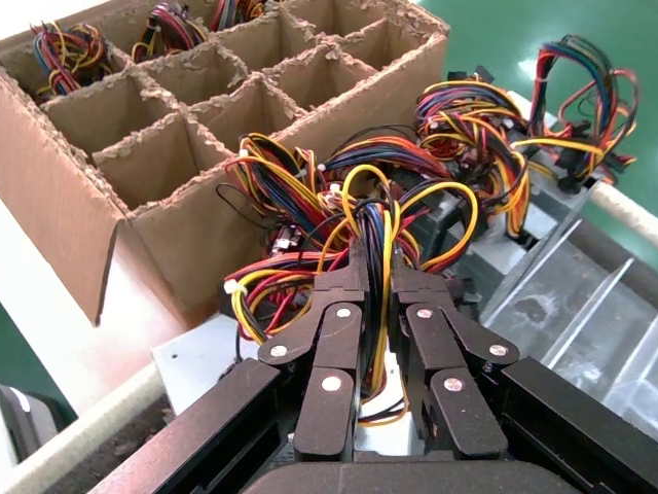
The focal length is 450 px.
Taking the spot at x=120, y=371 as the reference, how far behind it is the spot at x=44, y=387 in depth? 71.3 cm
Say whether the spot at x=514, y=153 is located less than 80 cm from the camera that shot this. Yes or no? yes
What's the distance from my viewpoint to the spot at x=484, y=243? 37.9 cm
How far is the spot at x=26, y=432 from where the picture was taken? 99.6 cm
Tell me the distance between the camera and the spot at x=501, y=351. 10.0 cm
